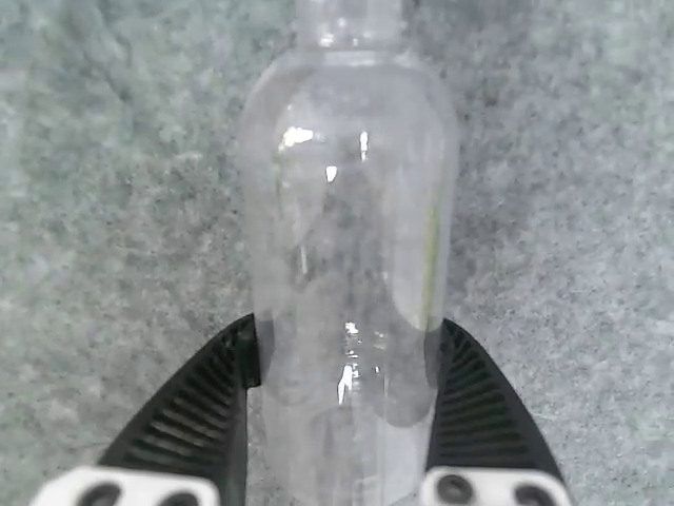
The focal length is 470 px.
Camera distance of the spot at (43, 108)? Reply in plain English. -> 0.119 meters, roughly.
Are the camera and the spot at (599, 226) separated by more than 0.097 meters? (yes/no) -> yes
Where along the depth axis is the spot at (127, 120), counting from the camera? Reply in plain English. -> Roughly 0.122 meters.
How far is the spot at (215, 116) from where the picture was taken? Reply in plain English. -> Close to 0.125 meters.
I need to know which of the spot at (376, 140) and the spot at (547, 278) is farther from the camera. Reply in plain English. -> The spot at (547, 278) is deeper.
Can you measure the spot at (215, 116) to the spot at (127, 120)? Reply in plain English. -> It's about 0.022 meters.
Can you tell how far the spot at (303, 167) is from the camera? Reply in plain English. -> The camera is 0.116 meters from the spot at (303, 167).
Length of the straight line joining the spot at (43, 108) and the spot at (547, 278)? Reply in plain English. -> They're about 0.149 meters apart.
